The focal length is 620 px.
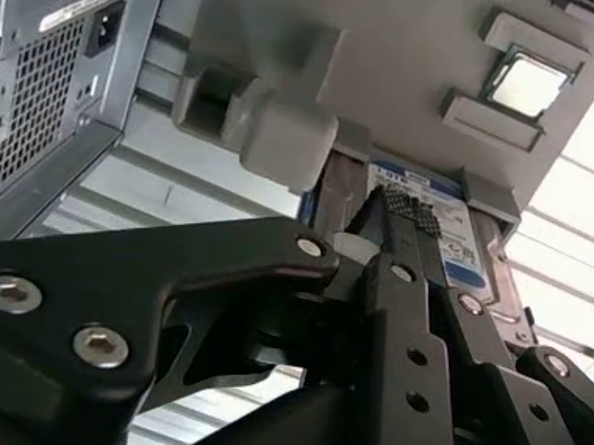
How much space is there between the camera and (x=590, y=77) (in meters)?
0.331

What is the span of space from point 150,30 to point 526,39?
8.00 inches

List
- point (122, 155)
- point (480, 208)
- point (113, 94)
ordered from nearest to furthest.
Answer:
point (480, 208)
point (113, 94)
point (122, 155)

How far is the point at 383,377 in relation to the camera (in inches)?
3.28

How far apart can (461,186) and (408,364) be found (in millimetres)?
285

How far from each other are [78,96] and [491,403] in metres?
0.296

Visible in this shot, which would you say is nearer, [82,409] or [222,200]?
[82,409]

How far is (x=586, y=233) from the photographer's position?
0.385m

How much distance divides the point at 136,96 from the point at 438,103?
0.175 metres

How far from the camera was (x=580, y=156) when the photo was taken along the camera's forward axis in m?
0.361

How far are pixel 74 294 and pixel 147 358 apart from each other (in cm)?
1.3

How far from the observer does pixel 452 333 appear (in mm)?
113

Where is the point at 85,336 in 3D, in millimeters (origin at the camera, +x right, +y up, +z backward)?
(-24, -13, -74)

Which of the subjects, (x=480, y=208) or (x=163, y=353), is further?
(x=480, y=208)

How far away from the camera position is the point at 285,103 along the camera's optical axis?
0.724 ft

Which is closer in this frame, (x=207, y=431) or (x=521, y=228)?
(x=521, y=228)

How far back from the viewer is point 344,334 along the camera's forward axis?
113mm

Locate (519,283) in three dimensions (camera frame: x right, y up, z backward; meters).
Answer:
(0.152, -0.041, -0.409)

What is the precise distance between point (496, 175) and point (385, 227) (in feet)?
0.800

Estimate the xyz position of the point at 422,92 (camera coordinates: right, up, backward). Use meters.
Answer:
(0.071, 0.072, -0.347)

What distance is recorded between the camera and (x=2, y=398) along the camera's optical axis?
0.229ft

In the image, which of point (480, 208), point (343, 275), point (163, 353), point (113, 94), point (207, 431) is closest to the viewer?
point (163, 353)

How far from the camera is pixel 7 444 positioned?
6.8cm
